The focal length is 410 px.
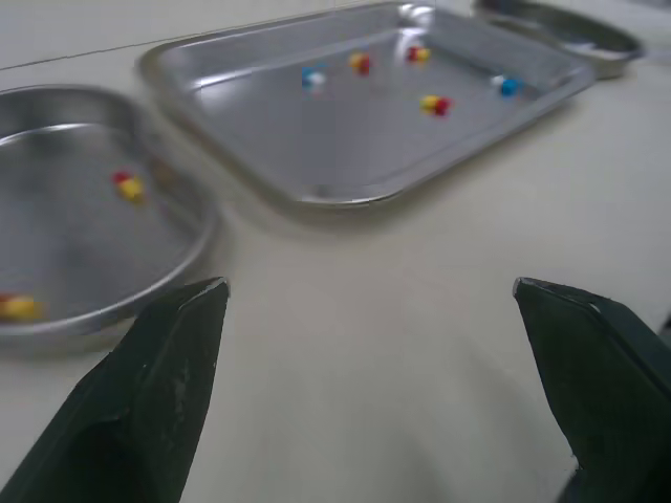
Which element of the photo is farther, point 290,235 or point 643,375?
point 290,235

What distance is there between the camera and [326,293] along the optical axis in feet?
0.561

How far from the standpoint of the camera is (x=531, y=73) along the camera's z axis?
0.349m

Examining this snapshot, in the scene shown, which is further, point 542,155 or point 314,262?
point 542,155

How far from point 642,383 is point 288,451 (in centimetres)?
9.6

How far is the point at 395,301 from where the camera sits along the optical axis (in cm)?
17.3

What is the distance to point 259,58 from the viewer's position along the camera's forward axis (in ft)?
1.043

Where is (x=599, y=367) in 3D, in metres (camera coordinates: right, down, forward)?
(0.045, 0.020, 0.070)

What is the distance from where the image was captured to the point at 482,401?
5.66 inches

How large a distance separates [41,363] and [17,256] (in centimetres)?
5.9

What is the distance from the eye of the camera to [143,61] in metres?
0.250

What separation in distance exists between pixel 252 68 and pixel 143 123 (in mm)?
128

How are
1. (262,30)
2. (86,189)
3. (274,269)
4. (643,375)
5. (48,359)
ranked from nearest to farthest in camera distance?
(643,375), (48,359), (274,269), (86,189), (262,30)

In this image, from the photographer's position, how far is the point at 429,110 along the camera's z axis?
0.973 ft

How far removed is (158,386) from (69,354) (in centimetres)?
10.0

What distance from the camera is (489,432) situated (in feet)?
0.448

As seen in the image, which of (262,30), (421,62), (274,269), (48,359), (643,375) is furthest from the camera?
(421,62)

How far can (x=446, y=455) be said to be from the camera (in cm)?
13.2

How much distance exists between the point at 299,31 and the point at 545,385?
1.092ft

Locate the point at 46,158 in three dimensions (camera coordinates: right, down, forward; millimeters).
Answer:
(-151, -49, 212)

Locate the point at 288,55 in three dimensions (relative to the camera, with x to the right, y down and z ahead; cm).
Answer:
(-3.9, -16.1, 33.4)

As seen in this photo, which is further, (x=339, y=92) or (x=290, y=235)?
(x=339, y=92)

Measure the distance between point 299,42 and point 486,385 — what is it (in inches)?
11.97
